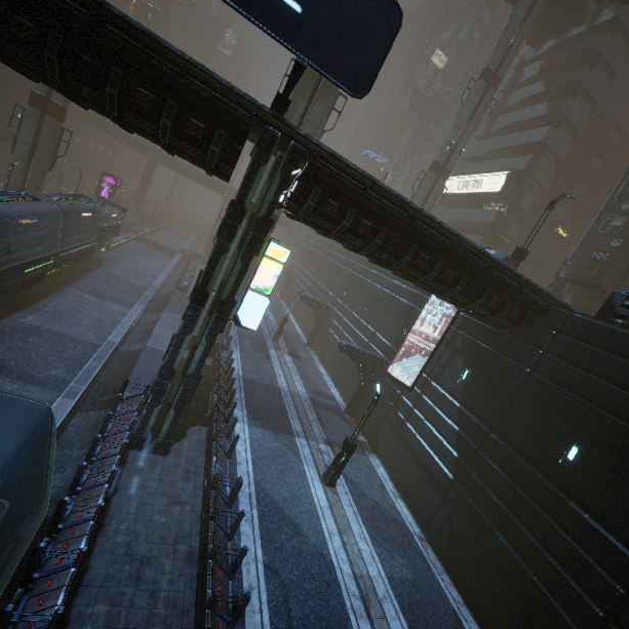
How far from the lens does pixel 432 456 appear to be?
1660cm

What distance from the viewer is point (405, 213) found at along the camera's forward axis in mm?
11193

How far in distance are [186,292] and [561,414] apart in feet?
97.5

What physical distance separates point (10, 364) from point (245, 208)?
13262 mm

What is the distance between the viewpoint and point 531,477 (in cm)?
1244

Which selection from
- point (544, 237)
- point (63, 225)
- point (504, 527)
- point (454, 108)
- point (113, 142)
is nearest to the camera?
point (504, 527)

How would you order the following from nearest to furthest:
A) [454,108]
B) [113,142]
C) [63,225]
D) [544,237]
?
[63,225], [544,237], [454,108], [113,142]

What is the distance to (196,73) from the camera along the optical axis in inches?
339

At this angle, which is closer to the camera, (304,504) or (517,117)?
(304,504)

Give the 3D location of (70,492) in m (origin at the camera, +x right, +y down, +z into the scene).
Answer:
(-7.02, 5.10, 9.28)

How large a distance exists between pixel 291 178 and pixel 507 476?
14.3m

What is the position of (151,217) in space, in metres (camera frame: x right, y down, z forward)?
(-32.60, -19.43, 65.34)

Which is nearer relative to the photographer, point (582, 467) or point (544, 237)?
point (582, 467)

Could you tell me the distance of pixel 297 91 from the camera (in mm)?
18002

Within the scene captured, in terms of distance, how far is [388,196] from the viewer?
11.0 metres

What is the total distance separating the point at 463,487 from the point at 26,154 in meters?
35.5

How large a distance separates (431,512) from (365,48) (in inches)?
711

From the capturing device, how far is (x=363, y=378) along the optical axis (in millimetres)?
23025

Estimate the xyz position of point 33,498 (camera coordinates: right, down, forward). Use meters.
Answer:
(-5.63, 3.68, 6.47)

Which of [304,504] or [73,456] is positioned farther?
[304,504]

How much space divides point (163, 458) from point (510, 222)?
38.8 meters

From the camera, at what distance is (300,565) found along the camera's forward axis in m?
10.9

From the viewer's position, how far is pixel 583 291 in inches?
1007
